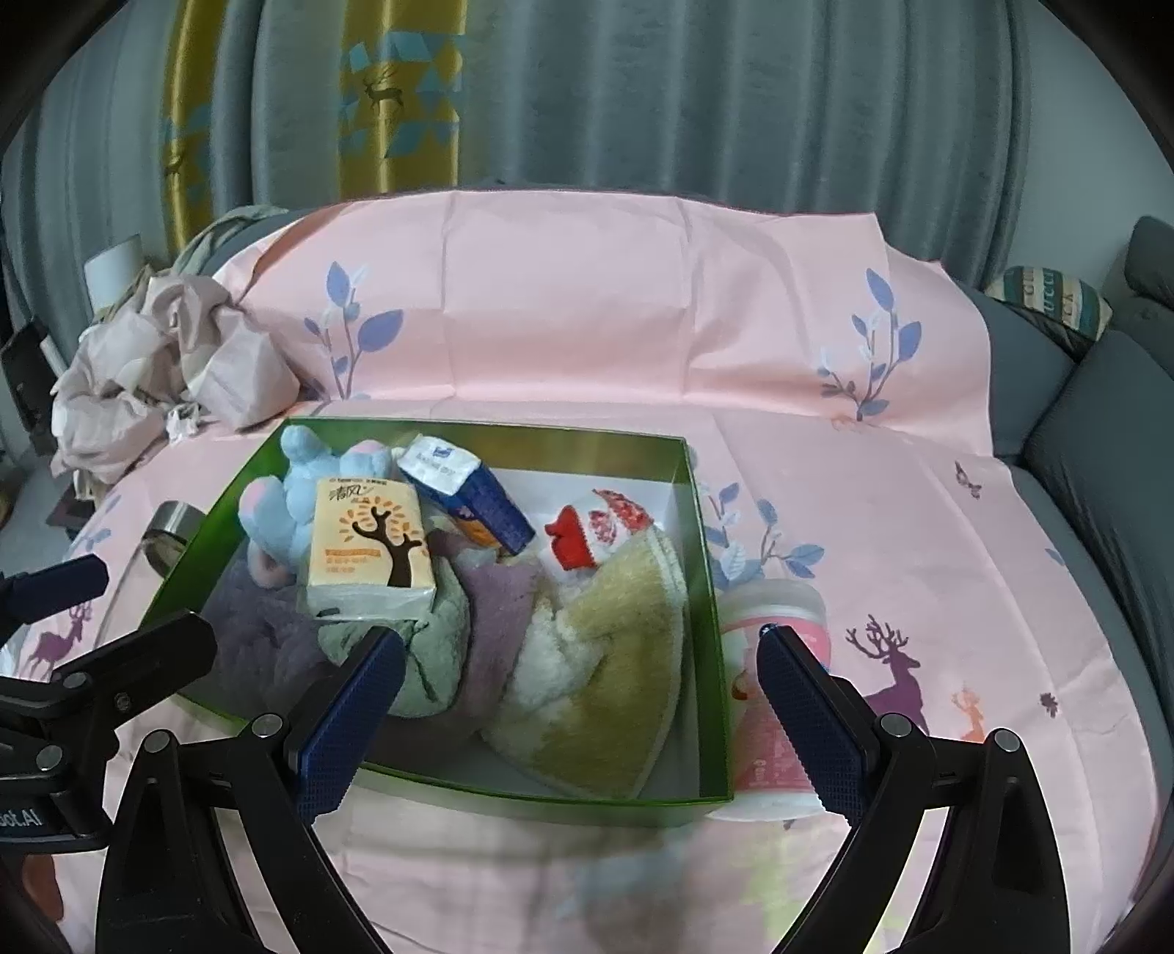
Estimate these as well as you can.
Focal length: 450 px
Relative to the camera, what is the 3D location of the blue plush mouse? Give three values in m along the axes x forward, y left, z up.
(0.202, 0.151, -0.002)
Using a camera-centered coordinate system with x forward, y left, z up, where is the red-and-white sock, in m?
(0.230, -0.006, -0.014)
